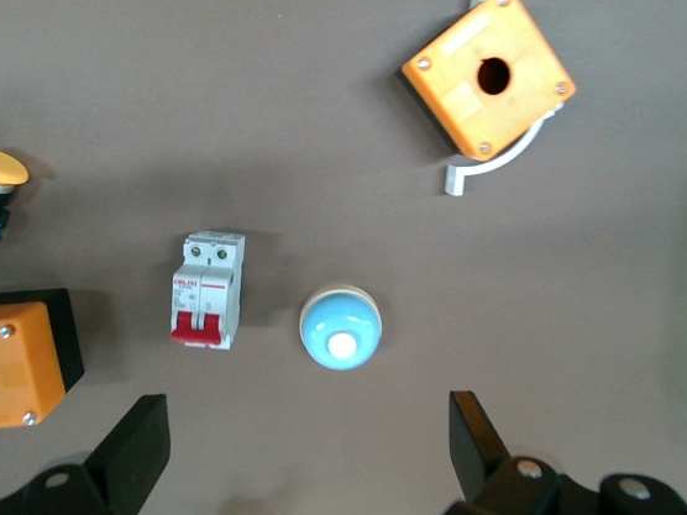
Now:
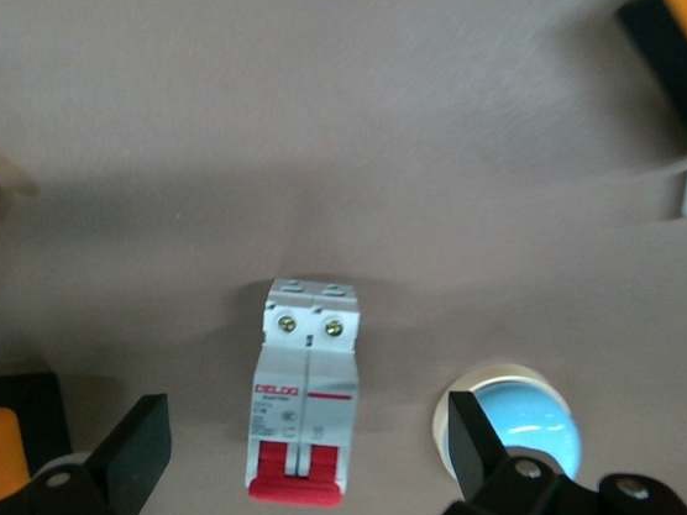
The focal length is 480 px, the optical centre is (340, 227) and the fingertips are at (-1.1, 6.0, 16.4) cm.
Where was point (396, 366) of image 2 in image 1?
[274, 284]
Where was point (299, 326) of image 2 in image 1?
[203, 253]
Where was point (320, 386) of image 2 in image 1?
[208, 281]
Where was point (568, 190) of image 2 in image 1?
[375, 177]
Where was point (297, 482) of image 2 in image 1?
[197, 332]
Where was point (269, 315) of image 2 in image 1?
[186, 247]
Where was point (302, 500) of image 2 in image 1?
[200, 341]
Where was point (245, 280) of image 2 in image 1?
[180, 232]
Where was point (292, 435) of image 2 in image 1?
[194, 307]
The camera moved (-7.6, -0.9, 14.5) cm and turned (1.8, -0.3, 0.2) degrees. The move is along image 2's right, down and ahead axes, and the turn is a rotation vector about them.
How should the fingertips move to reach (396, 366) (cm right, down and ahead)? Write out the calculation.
Match in image 1: (274, 284)
Lens distortion: small
Corrected for the turn = (274, 284) rotated by (-1.8, 0.3, -0.2) degrees = (277, 300)
Shift in x = 277 - 396 = -119 px
Pixels from centre = 277 - 340 = -63 px
Depth = (focal length * move right - pixels from centre * move ahead) / shift = (480 * (-7.6) - (-63) * 14.5) / (-119) = (-3648 - (-913.5)) / (-119) = -2734.5 / (-119) = 23.0 cm
Right of the camera = (x - centre x) * depth / focal length = (396 - 340) * 23.0 / 480 = 2.7 cm
Down from the camera = (y - centre y) * depth / focal length = (366 - 227) * 23.0 / 480 = 6.7 cm
From the fingertips = (right, down, depth) - fingertips = (2.7, 6.7, 23.0) - (-1.1, 6.0, 16.4) = (3.8, 0.7, 6.6) cm
Between the fingers? no
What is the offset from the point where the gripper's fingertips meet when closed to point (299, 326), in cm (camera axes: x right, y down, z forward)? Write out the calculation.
Match in image 1: (203, 253)
Lens distortion: small
Corrected for the turn = (203, 253) rotated by (-1.8, 0.3, -0.2) degrees = (206, 269)
Shift in x = 206 - 299 = -93 px
Pixels from centre = 206 - 340 = -134 px
Depth = (focal length * move right - pixels from centre * move ahead) / shift = (480 * (-7.6) - (-134) * 14.5) / (-93) = (-3648 - (-1943)) / (-93) = -1705 / (-93) = 18.3 cm
Right of the camera = (x - centre x) * depth / focal length = (299 - 340) * 18.3 / 480 = -1.6 cm
Down from the camera = (y - centre y) * depth / focal length = (326 - 227) * 18.3 / 480 = 3.8 cm
From the fingertips = (right, down, depth) - fingertips = (-1.6, 3.8, 18.3) - (-1.1, 6.0, 16.4) = (-0.5, -2.2, 1.9) cm
Between the fingers? no
